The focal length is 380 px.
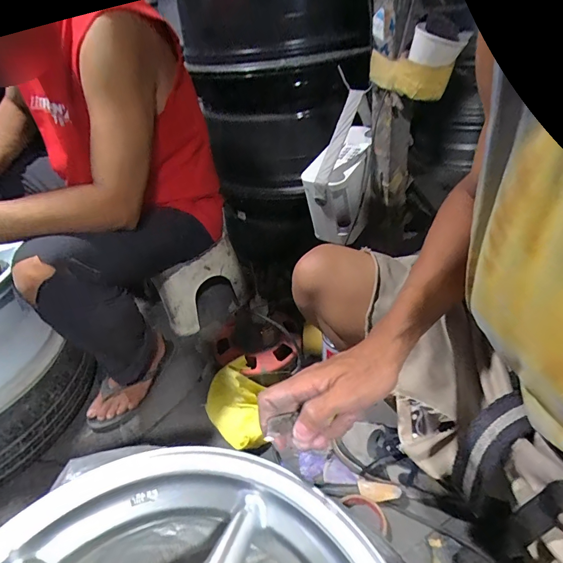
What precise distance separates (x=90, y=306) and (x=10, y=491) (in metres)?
0.416

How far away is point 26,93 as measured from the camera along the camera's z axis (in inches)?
25.28

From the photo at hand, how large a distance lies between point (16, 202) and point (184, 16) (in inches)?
34.49

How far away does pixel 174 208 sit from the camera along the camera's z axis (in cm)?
76.6

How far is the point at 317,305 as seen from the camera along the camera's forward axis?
1.661 ft

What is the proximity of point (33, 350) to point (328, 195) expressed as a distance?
0.630m

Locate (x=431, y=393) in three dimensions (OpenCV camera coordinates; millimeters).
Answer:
(190, 142, 479)

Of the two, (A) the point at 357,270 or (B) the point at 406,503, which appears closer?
(A) the point at 357,270

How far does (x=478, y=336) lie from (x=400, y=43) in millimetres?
485

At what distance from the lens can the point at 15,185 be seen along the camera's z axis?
0.875 metres

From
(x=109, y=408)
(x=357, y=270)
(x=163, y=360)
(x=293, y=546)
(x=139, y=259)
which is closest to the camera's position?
(x=293, y=546)

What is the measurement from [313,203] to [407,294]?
419 millimetres

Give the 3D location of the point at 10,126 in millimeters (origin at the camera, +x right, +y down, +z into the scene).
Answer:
(-516, -296, 720)

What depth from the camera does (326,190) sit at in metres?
0.712

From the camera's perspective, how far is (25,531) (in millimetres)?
341

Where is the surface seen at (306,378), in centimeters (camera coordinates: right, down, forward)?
(2.3, 8.9, 34.7)

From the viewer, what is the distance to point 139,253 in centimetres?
68.9

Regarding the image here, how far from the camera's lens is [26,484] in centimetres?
72.2

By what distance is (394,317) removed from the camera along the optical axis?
380mm

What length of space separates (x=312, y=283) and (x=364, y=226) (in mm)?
345

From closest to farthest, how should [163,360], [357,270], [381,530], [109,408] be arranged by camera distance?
[357,270] < [381,530] < [109,408] < [163,360]

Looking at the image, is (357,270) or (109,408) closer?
(357,270)

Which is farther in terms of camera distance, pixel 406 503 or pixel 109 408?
pixel 109 408
